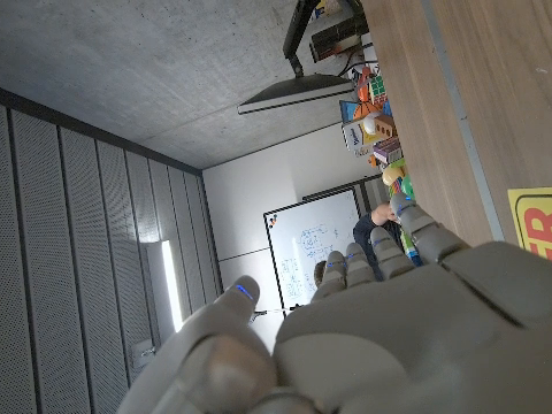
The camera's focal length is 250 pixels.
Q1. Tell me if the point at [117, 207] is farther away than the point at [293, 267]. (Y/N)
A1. N

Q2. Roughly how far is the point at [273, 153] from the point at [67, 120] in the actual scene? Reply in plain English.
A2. The segment joining the point at [273, 153] and the point at [67, 120] has a length of 1.31 meters.

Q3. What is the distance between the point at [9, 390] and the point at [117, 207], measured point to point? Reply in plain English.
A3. The Euclidean distance from the point at [9, 390] to the point at [117, 207] measures 0.84 meters.

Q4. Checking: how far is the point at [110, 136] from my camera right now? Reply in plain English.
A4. The camera depth at the point at [110, 136] is 1.69 meters.

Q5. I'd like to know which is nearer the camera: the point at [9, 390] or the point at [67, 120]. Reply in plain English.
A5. Weighing the point at [9, 390] against the point at [67, 120] for camera distance, the nearer is the point at [9, 390].

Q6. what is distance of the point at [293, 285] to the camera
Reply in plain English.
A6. Seen from the camera, the point at [293, 285] lies at a depth of 1.85 meters.

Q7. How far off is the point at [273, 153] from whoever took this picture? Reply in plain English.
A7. The estimated depth of the point at [273, 153] from the camera is 2.25 meters.

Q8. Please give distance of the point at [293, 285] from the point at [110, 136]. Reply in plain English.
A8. The real-world distance between the point at [293, 285] and the point at [110, 136] is approximately 1.46 meters.

